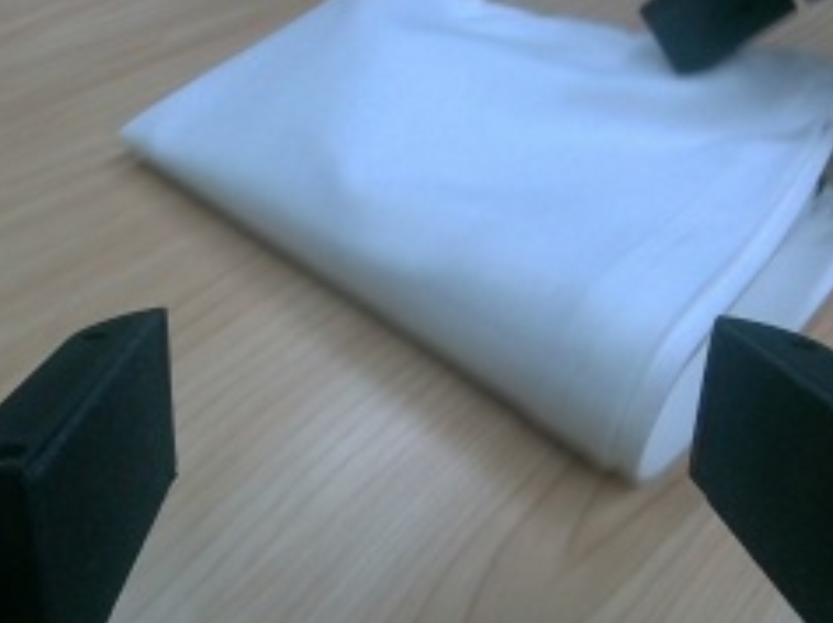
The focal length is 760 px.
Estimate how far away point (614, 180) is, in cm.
21.8
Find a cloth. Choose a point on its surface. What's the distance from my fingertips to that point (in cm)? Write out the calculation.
Where the fingertips would meet: pixel (425, 348), depth ≈ 11.4 cm
Cloth: pixel (495, 176), depth ≈ 22.3 cm
Ahead = object depth − fingertip depth = 22.3 − 11.4 = 10.9 cm
Right of the fingertips ≈ 3.0 cm
Down from the fingertips ≈ -4.3 cm
Straight-line distance = √(ahead² + right² + down²) = √(10.9² + 3.0² + (-4.3)²) = 12.1 cm
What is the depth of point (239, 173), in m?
0.231
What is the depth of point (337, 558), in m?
0.161
